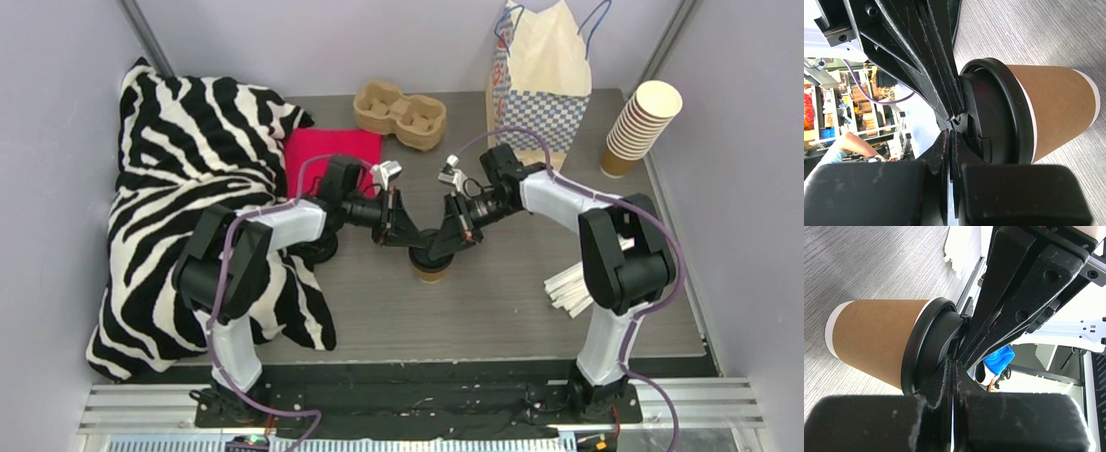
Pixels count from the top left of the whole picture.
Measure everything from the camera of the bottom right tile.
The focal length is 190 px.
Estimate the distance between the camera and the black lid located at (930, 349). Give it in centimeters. approximately 13 centimeters
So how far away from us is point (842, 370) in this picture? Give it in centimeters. approximately 18 centimeters
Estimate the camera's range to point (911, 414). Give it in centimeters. approximately 3 centimeters
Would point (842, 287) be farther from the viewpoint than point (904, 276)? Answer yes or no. no
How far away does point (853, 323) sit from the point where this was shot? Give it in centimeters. approximately 15 centimeters
